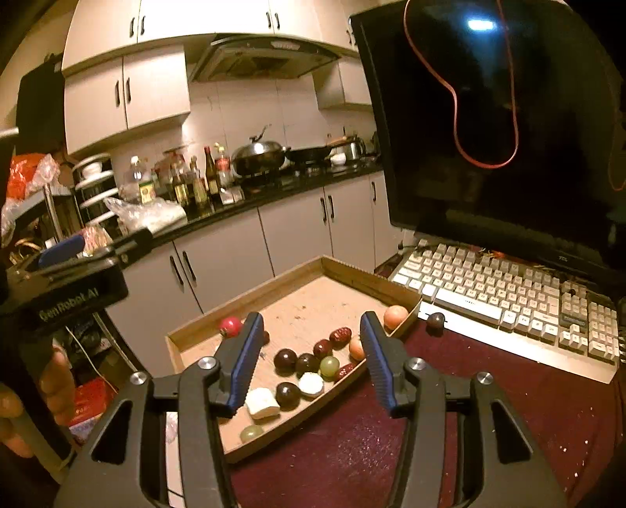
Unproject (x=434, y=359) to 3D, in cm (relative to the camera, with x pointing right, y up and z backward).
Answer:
(14.3, -11.9, -23.4)

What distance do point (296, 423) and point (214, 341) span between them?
0.179m

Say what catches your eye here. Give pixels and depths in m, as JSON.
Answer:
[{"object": "dates", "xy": [340, 335], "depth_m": 0.273}, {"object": "tray", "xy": [274, 283], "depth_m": 0.375}, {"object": "red fruit", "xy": [230, 326], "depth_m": 0.301}, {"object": "white blocks", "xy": [263, 402], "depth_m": 0.192}, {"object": "keyboard", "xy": [489, 297], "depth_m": 0.267}]

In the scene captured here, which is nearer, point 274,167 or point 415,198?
point 415,198

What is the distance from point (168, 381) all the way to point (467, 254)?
419 millimetres

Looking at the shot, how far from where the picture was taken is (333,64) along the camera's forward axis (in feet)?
4.220

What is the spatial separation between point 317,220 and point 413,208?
814 mm

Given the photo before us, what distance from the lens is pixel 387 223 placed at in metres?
1.612

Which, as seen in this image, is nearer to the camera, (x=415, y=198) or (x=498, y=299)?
(x=498, y=299)

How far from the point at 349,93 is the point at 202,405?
182.9 cm

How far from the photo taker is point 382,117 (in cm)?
35.5

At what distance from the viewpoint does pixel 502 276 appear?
0.281m

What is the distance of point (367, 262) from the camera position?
156.6 centimetres

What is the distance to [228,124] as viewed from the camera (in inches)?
48.51

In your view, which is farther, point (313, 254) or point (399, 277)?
point (313, 254)

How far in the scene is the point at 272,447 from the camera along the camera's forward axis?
171 mm

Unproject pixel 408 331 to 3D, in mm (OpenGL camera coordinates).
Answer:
(127, -97, -284)

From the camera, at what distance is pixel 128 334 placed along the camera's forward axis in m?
0.713
